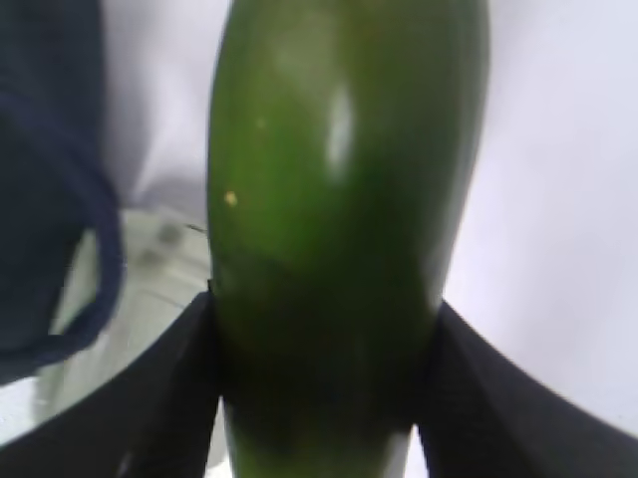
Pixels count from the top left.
Camera distance of the cucumber at 339,200 (millimetres)? Leave out the unit. 80
Please report the distance between the lens and point 604,228. In millimetres, please. Leave out the unit. 276
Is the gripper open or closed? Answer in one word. Open
Point 415,338 — depth (millimetres)? Leave out the unit. 99
Estimate depth: point 534,319. In millimetres, please. Leave out the unit. 286
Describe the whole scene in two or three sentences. A large, glossy dark green object that looks like a cucumber fills the middle of the view, with the dark gripper fingers on either side of its lower part. Behind it is a plain pale surface. On the left are a dark navy shape with a curved edge and a pale greenish-grey object, both only partly in view.
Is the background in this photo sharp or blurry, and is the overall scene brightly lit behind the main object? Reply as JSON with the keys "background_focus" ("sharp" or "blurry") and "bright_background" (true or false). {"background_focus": "blurry", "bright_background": true}
